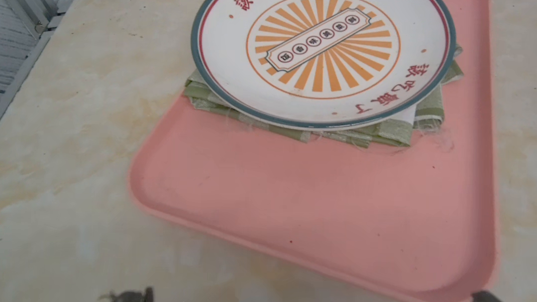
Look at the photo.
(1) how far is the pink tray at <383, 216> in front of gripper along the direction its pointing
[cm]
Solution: 8.3
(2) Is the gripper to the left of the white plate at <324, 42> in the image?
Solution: yes
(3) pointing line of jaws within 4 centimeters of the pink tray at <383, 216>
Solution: no
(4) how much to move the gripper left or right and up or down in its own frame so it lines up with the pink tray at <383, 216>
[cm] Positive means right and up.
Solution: (5.2, -5.0)
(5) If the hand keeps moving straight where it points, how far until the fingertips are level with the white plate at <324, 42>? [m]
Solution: 0.200
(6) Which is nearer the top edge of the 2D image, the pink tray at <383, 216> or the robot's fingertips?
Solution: the pink tray at <383, 216>
